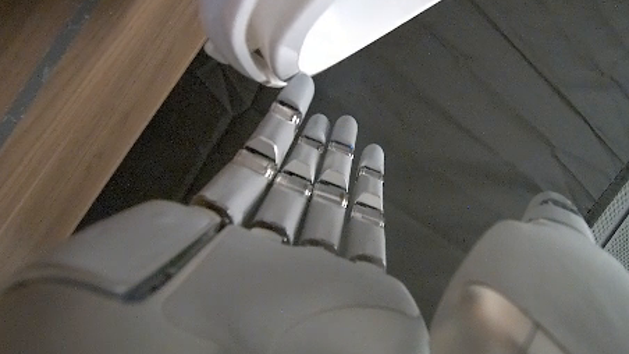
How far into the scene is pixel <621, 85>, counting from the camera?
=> about 0.58 metres
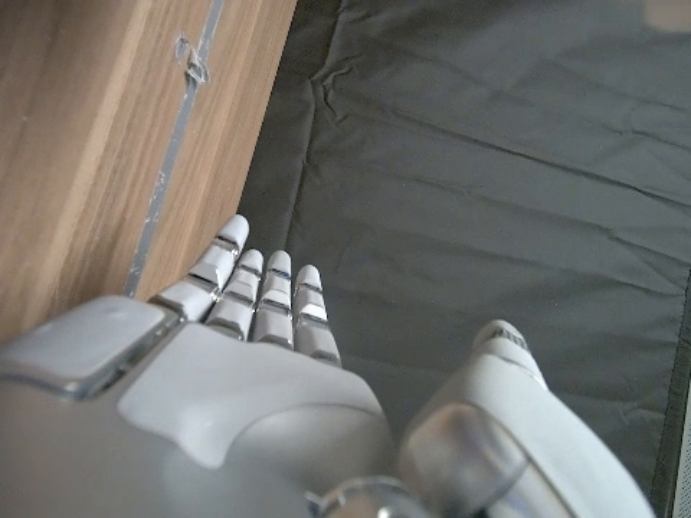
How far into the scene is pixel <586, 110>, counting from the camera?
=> about 0.64 metres
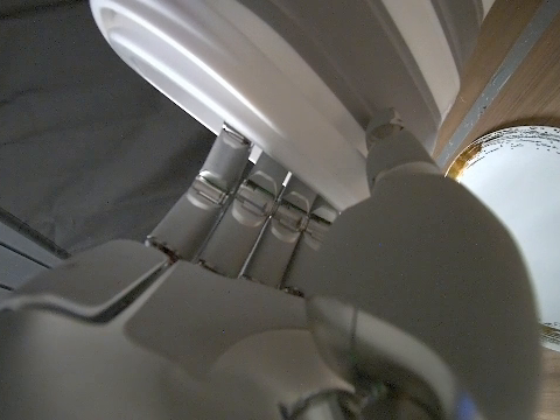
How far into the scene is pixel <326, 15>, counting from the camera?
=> about 0.09 metres
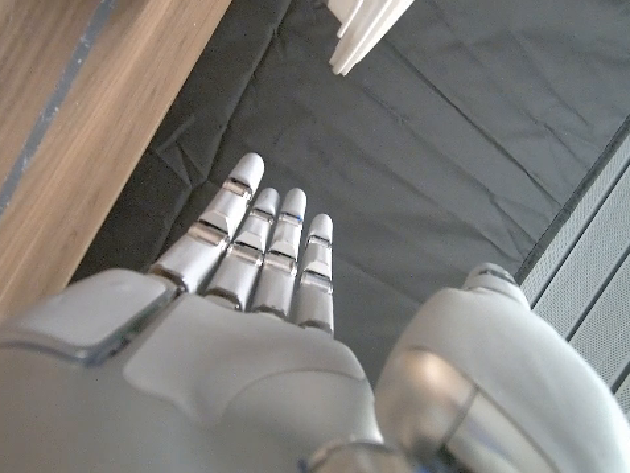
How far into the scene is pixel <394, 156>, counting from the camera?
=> about 0.62 metres
